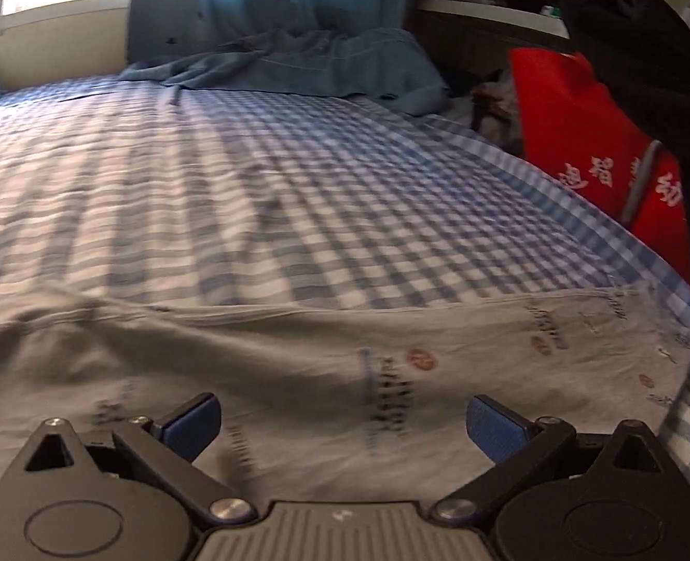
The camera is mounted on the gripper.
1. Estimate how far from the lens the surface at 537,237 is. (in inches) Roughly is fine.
17
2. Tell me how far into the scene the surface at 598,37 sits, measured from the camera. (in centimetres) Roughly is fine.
35
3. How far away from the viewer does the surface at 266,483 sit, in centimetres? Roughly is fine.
14
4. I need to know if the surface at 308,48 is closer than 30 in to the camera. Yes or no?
no
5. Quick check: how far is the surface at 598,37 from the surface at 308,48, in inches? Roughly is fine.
38
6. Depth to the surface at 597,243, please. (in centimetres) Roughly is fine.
45
